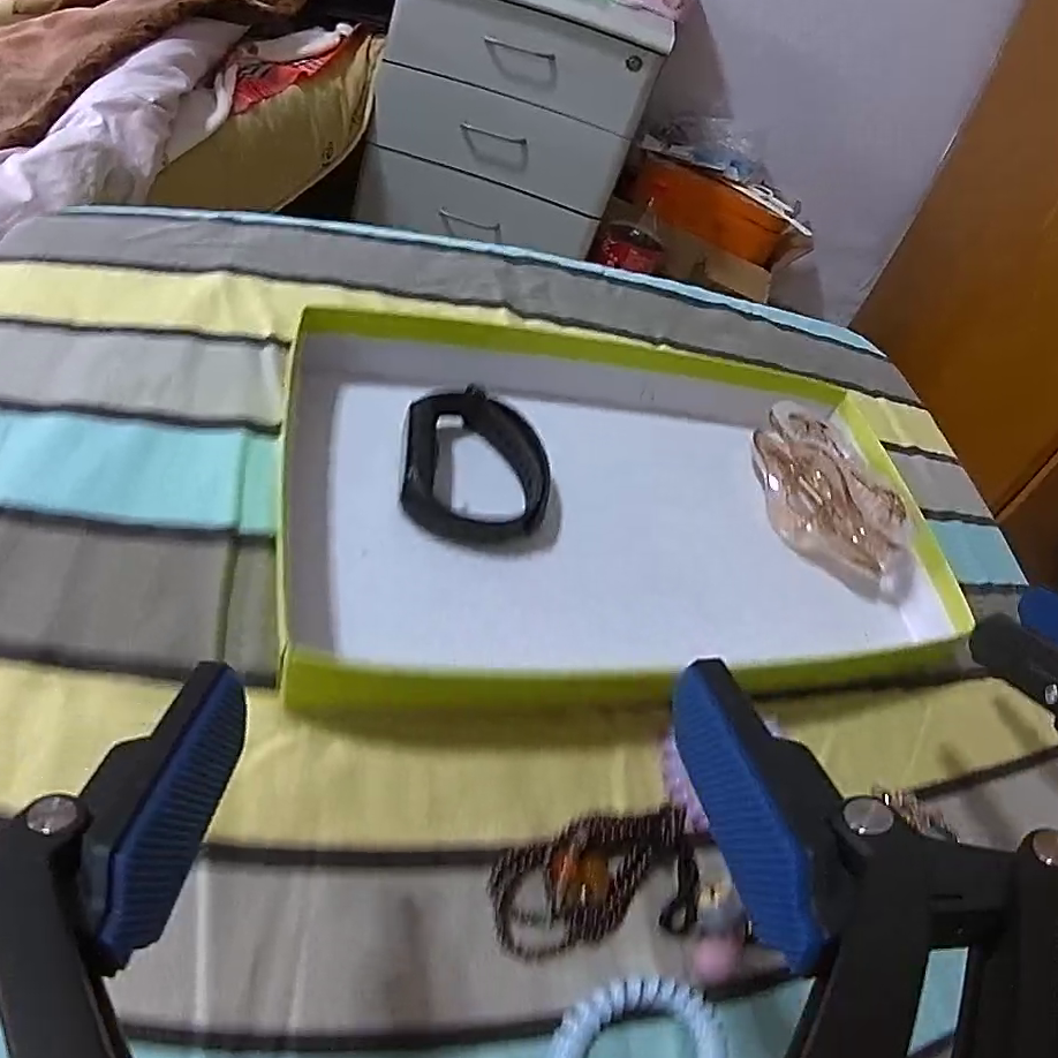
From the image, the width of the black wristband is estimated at 52 mm.
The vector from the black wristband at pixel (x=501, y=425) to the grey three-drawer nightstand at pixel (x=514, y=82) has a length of 825 mm.
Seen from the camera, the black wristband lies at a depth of 268 mm.
